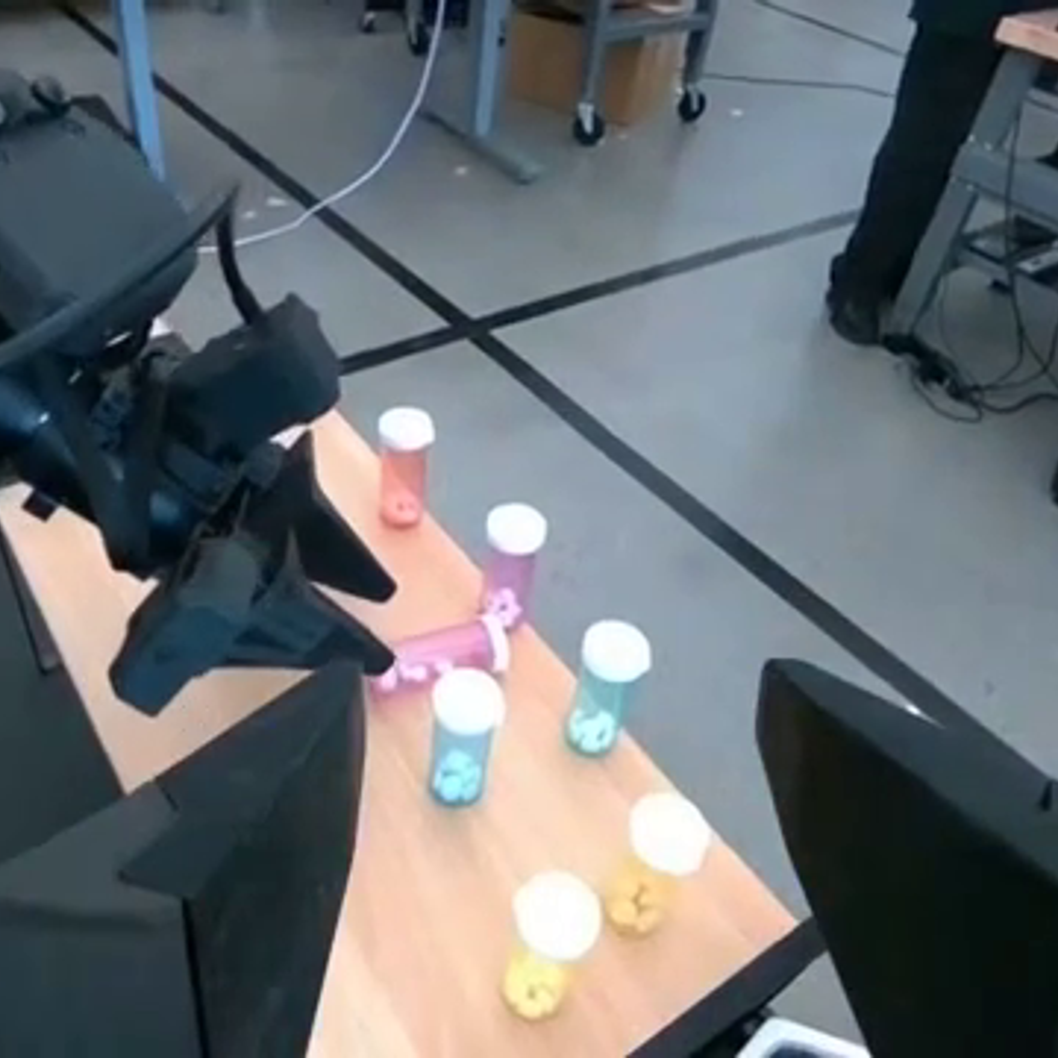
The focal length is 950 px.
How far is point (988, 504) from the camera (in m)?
2.21
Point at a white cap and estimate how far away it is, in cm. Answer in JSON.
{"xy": [559, 906], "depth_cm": 30.1}
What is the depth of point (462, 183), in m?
3.21
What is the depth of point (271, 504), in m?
0.37
